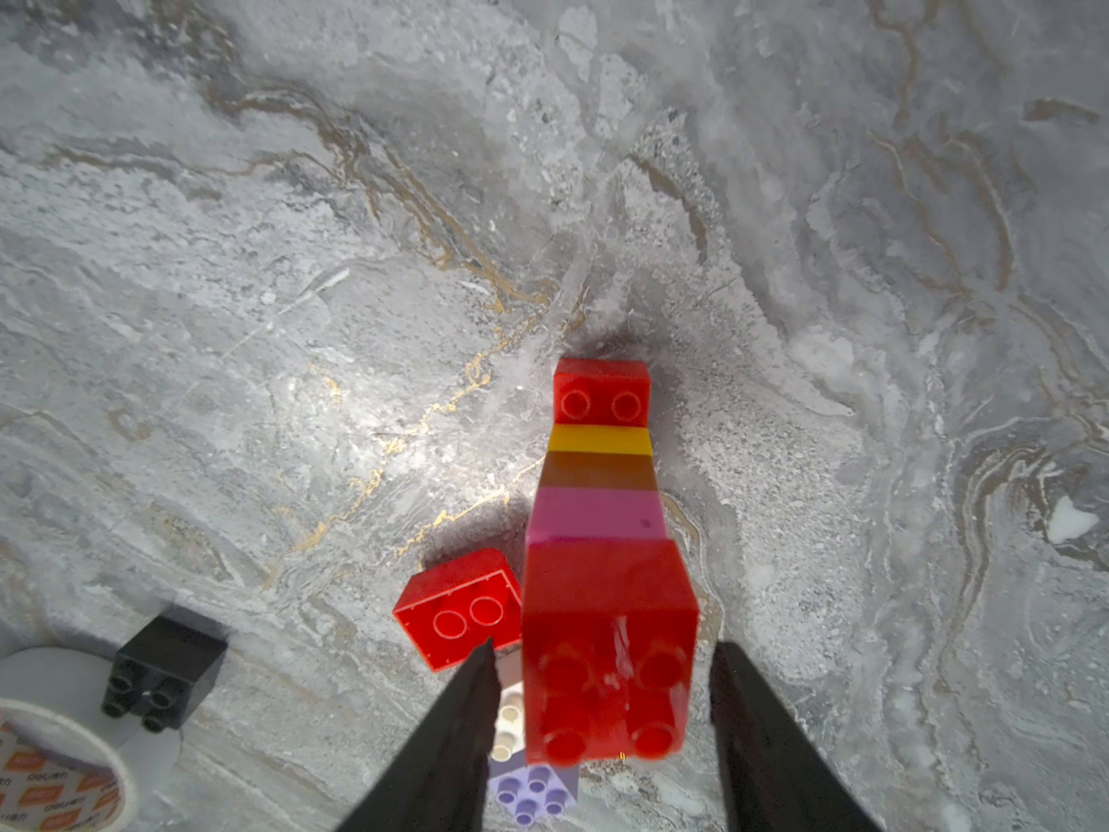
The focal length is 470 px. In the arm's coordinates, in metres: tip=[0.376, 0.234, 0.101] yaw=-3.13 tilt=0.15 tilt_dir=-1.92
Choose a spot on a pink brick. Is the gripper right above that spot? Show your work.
Pink brick: at (572, 512)
Going straight down, the gripper lands at: (613, 673)
Gap right in the image ≈ -0.009 m
Gap up in the image ≈ 0.023 m
Image right, in the arm's axes = (cos(yaw), sin(yaw)) = (cos(-3.13), sin(-3.13)) = (-1.000, -0.012)
Image up, in the arm's axes = (-sin(yaw), cos(yaw)) = (0.012, -1.000)
Move = gap right × image right + gap up × image up = -0.009 × (-1.000, -0.012) + 0.023 × (0.012, -1.000) = (0.009, -0.023) m
New position = tip + move = (0.376, 0.234) + (0.009, -0.023) = (0.385, 0.211) m
Length of the move = √(0.009² + (-0.023)²) = 0.025 m
Lined up (within 0.02 m)? 0.025 ≥ 0.02, so no
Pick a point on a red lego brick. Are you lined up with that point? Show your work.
Red lego brick: at (599, 391)
Going straight down, the gripper lands at: (613, 673)
Gap right in the image ≈ -0.002 m
Gap up in the image ≈ 0.037 m
Image right, in the arm's axes = (cos(yaw), sin(yaw)) = (cos(-3.13), sin(-3.13)) = (-1.000, -0.012)
Image up, in the arm's axes = (-sin(yaw), cos(yaw)) = (0.012, -1.000)
Move = gap right × image right + gap up × image up = -0.002 × (-1.000, -0.012) + 0.037 × (0.012, -1.000) = (0.002, -0.037) m
New position = tip + move = (0.376, 0.234) + (0.002, -0.037) = (0.378, 0.197) m
Length of the move = √(0.002² + (-0.037)²) = 0.037 m
Lined up (within 0.02 m)? 0.037 ≥ 0.02, so no
